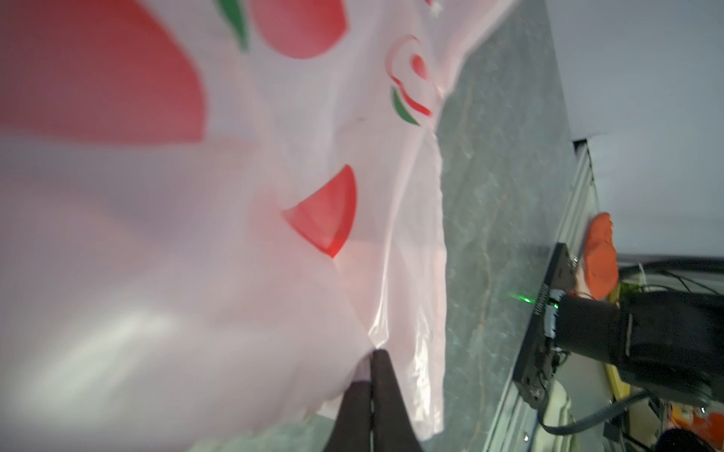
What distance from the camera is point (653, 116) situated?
365mm

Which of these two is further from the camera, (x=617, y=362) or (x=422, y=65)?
(x=617, y=362)

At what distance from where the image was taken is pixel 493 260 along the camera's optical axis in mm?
239

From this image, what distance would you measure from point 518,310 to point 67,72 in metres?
0.346

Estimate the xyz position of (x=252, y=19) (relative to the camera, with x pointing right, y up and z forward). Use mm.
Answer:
(-44, 74, 99)

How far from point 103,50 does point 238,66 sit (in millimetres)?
38

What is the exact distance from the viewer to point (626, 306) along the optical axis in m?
0.264

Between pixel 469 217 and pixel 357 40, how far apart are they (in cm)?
14.9

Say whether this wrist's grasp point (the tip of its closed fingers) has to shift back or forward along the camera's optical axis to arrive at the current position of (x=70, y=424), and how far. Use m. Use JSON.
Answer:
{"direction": "back", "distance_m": 0.020}

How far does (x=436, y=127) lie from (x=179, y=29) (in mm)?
149

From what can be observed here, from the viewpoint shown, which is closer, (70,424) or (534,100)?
(70,424)

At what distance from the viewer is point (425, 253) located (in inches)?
6.55

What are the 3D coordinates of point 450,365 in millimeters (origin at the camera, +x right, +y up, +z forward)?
(65, -103, 197)

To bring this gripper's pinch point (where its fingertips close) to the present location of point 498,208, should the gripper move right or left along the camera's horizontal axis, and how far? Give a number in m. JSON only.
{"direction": "right", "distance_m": 0.128}

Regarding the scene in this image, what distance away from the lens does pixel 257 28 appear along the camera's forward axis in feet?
0.327

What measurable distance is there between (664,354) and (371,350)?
29.7 cm

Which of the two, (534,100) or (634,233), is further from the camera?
(634,233)

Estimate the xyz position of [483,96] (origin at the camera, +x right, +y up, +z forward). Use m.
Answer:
(0.104, 0.105, 0.226)

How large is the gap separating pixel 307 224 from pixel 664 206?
63.3 cm

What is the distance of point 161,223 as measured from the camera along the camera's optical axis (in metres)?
0.087

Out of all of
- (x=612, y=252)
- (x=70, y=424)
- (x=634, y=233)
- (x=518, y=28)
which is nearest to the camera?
(x=70, y=424)

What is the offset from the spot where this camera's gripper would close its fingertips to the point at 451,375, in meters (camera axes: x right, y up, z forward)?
(0.067, -0.060, 0.104)

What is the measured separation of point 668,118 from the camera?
0.358 meters

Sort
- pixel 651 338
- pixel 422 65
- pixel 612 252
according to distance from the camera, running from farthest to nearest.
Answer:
pixel 612 252 > pixel 651 338 > pixel 422 65

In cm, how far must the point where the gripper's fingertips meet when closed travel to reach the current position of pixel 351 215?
6.5

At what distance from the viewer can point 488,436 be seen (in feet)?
0.775

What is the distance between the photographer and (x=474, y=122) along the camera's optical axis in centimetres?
21.7
